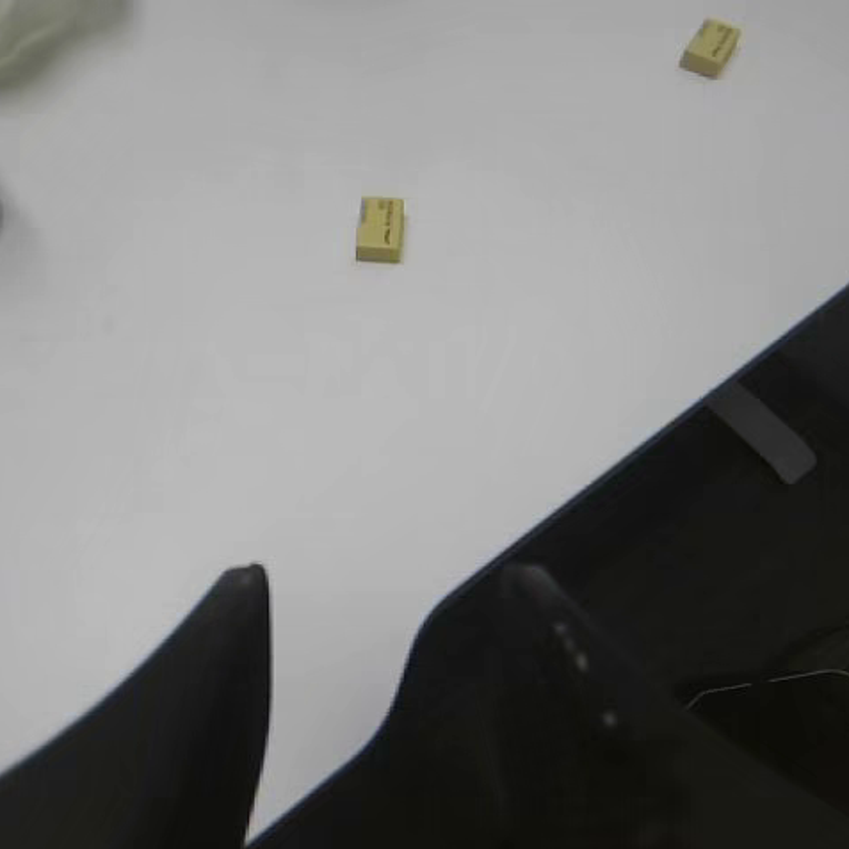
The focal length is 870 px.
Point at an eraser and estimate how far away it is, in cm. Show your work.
Position in the image: (383, 214)
Edge pixels: (358, 230), (403, 230)
Apparent span = 403 - 358 = 45 px
True span: about 2.1 cm
Depth = focal length * true span / apparent span = 870 * 2.1 / 45 = 40.6 cm
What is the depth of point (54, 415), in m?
0.383
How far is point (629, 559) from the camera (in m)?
1.045
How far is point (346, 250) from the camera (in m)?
0.427
